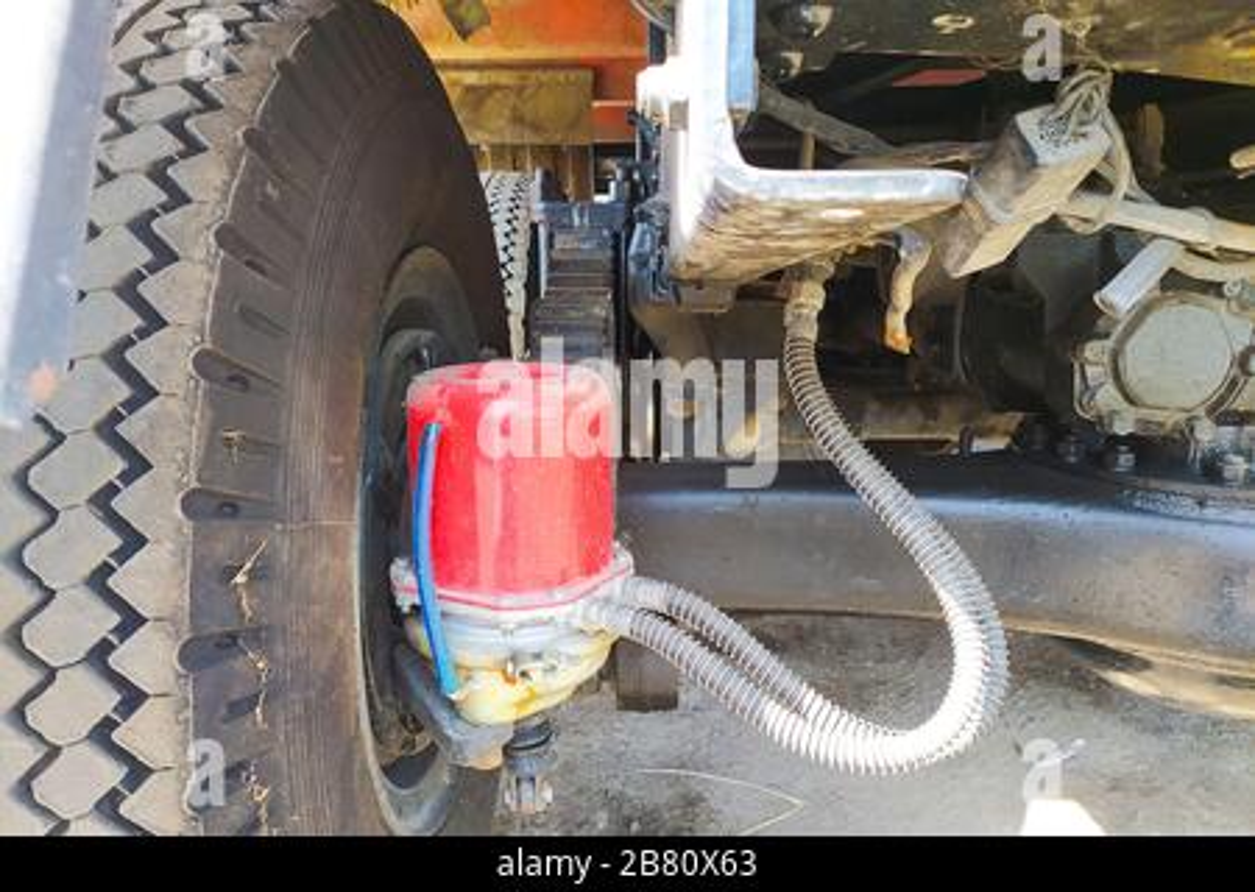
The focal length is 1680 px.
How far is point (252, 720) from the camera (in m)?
1.09
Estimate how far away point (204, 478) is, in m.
1.06
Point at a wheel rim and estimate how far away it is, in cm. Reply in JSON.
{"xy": [380, 542], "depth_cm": 131.9}
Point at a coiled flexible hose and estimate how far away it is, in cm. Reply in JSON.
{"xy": [765, 670], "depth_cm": 130.8}
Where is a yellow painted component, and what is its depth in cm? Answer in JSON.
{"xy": [520, 678], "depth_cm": 126.0}
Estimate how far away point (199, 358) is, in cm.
107.4
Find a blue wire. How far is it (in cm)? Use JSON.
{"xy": [428, 561], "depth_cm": 123.3}
